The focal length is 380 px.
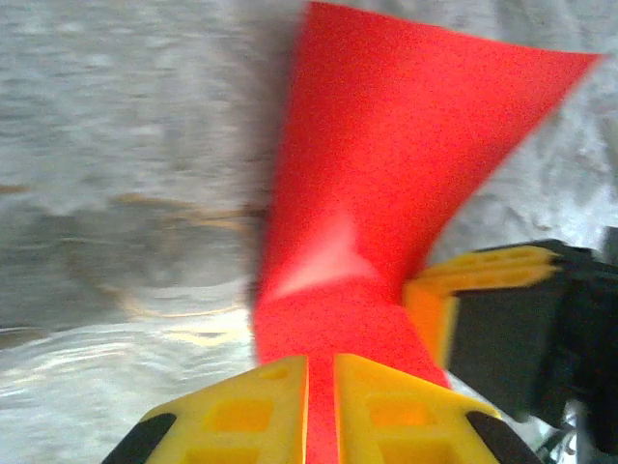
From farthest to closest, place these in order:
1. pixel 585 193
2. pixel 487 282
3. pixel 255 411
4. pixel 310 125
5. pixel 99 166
1. pixel 585 193
2. pixel 487 282
3. pixel 310 125
4. pixel 99 166
5. pixel 255 411

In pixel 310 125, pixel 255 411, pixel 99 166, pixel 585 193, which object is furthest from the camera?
pixel 585 193

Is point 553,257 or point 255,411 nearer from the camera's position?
point 255,411

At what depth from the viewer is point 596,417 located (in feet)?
0.41

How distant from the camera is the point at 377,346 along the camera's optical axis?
17.6 cm

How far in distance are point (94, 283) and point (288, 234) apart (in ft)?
0.20

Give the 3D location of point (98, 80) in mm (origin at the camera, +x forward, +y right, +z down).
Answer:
(87, -50, -35)

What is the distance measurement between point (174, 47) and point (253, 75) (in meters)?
0.02

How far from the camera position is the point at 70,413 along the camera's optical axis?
0.10 meters

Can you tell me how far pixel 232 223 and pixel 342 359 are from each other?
0.182ft

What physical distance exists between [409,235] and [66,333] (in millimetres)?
133

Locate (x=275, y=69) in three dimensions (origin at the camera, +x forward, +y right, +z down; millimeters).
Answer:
(114, -11, -49)

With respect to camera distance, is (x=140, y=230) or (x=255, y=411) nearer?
(x=255, y=411)

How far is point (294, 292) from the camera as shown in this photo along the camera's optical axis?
14.1 centimetres

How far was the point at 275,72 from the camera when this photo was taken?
114 mm

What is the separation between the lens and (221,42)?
0.334ft

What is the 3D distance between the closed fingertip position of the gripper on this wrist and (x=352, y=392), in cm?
2.5

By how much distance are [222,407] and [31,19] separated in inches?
3.42

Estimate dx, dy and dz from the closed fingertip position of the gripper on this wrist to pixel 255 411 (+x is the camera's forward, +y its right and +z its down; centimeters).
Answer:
(-2.2, -1.2, -0.1)

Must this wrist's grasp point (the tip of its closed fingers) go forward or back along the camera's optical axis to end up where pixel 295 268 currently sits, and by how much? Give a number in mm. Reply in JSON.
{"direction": "forward", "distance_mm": 45}

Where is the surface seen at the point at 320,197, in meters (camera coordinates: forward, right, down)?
(0.134, 0.002, -0.012)

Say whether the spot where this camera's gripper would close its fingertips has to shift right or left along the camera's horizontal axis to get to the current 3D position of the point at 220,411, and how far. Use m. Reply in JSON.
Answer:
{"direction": "left", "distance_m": 0.018}

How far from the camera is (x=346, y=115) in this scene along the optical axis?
0.426ft

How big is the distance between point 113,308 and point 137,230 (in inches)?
0.88

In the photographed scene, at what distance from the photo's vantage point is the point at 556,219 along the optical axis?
0.29 metres

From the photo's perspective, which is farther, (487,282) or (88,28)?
(487,282)

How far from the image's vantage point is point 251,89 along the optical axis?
0.11 m
